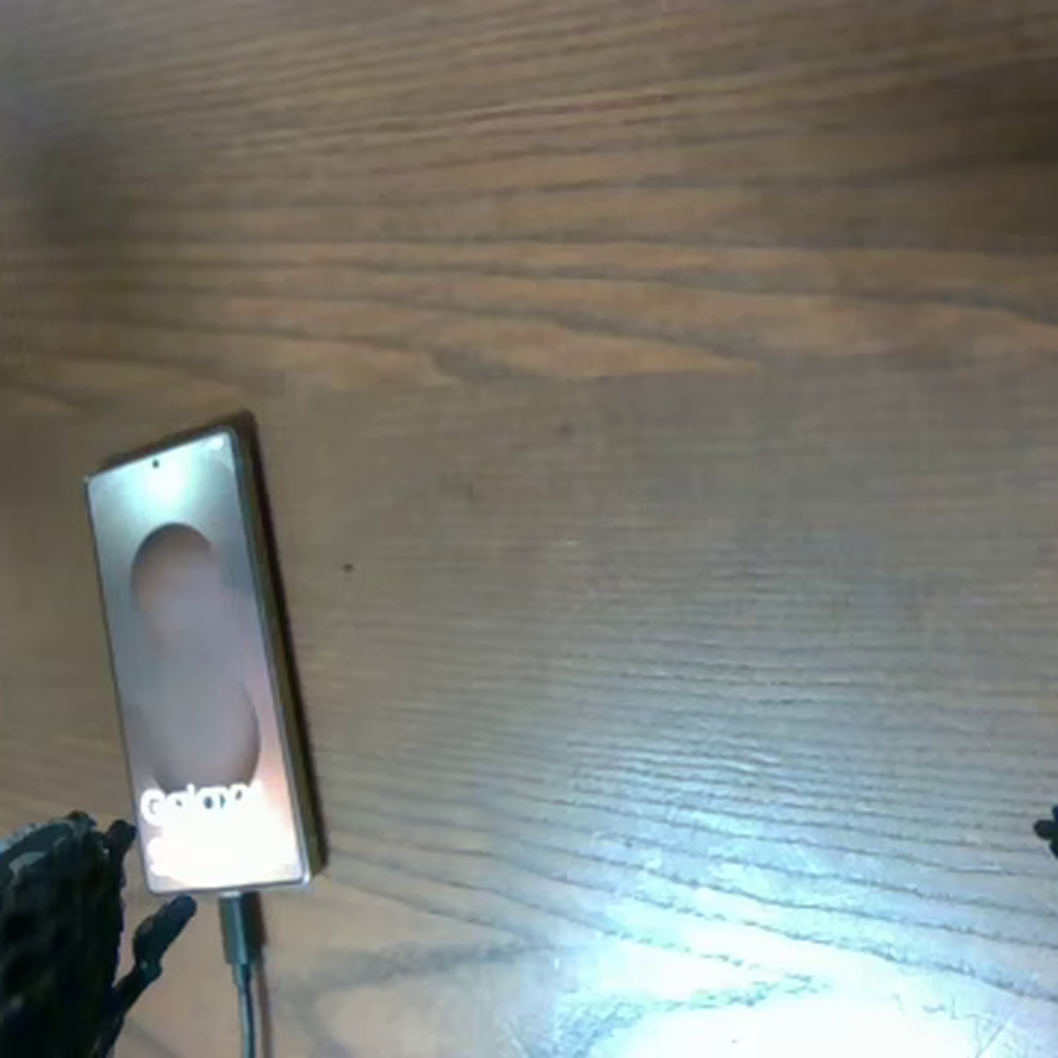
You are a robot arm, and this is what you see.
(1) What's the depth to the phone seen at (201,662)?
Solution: 34.3cm
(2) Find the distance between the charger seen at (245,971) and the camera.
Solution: 34.0cm
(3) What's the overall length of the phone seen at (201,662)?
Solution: 16.4cm
